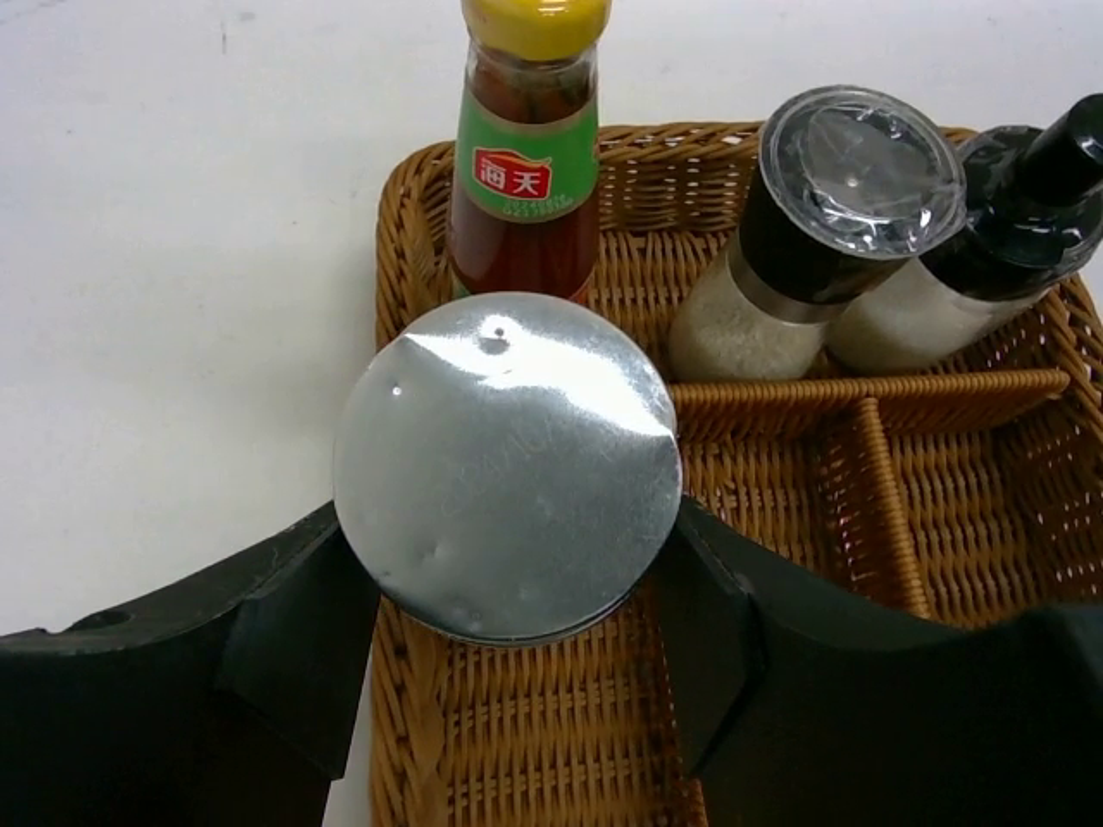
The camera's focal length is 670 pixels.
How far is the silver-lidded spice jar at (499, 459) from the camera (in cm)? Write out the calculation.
Actual span ≈ 5.5 cm
Opposite edges: (370, 363), (645, 569)
Apparent span = √((645 − 370)² + (569 − 363)²) = 344 px
Depth = focal length × actual span ÷ apparent span = 670 × 5.5 ÷ 344 = 10.7 cm
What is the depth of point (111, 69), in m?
0.37
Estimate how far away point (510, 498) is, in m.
0.10
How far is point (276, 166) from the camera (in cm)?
35.7
